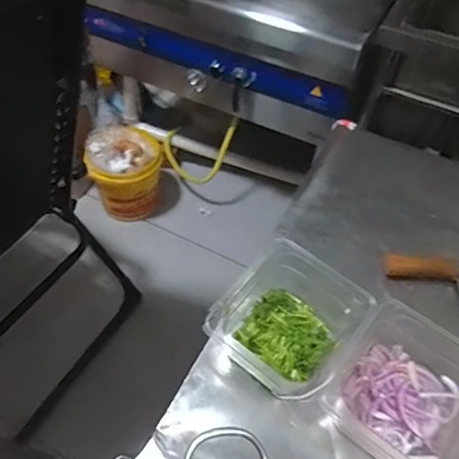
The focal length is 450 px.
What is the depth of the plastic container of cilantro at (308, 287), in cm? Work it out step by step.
Edge pixels: (216, 300), (332, 378)
Physical span ≈ 18.5 cm
Span in the image = √((332 - 216)² + (378 - 300)²) = 140 px
Depth = focal length × physical span / span in the image = 450 × 18.5 / 140 = 59.5 cm
